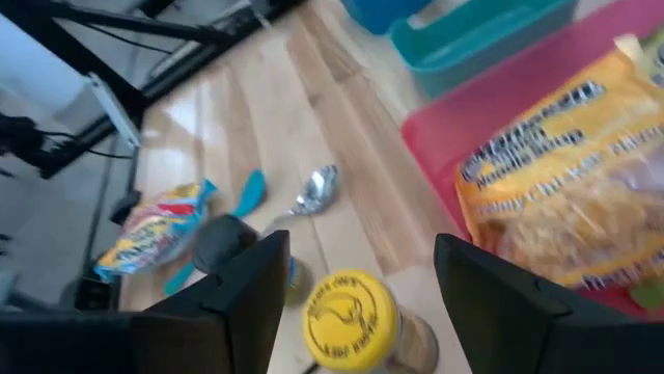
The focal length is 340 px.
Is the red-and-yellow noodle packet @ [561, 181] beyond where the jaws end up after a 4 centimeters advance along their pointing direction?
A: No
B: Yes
B
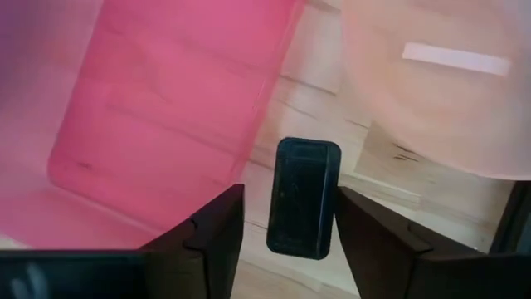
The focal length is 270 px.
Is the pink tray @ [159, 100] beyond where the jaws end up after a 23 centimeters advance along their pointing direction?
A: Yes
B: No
B
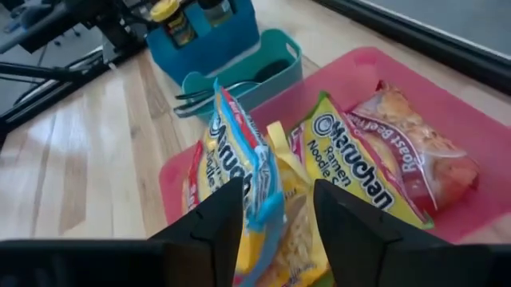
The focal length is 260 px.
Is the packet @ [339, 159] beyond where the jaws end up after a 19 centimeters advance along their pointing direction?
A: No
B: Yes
A
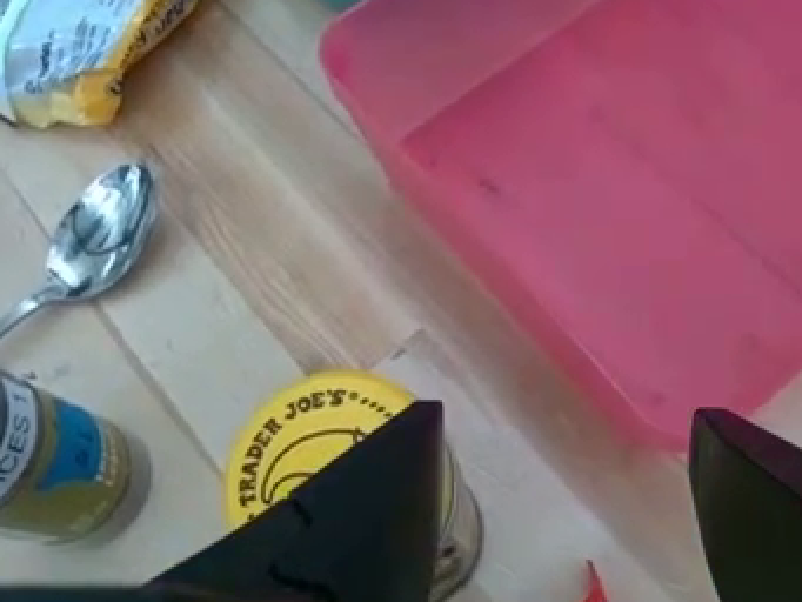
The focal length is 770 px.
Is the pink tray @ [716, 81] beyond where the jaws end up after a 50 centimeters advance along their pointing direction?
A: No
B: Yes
A
